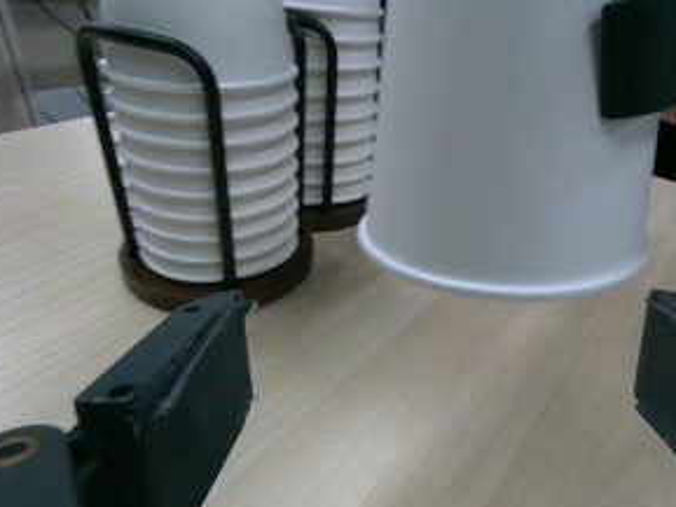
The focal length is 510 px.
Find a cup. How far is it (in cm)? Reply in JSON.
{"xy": [508, 197], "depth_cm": 11.7}
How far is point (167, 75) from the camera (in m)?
0.205
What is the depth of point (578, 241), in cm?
12.2
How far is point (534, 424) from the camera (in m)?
0.222
